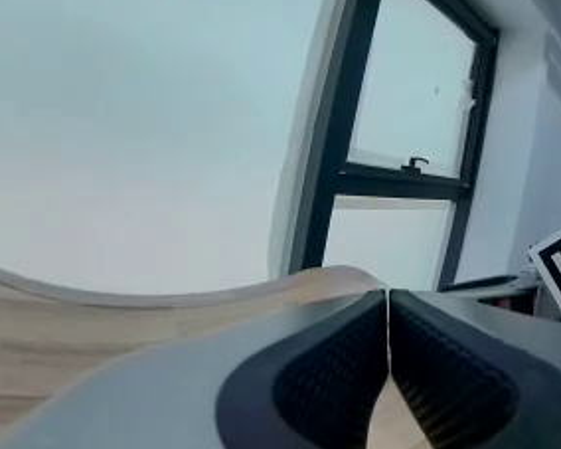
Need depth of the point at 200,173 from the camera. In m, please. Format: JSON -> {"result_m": 0.791}
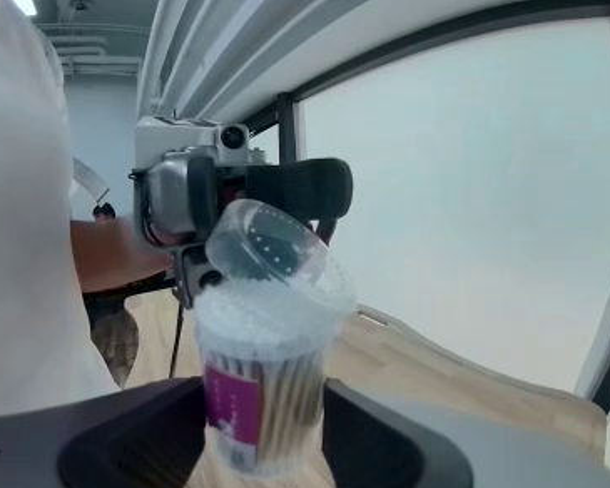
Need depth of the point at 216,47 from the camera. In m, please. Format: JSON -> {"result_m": 1.213}
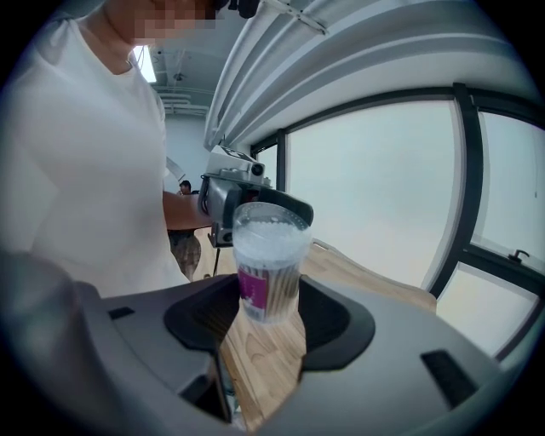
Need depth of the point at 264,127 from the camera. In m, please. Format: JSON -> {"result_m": 1.372}
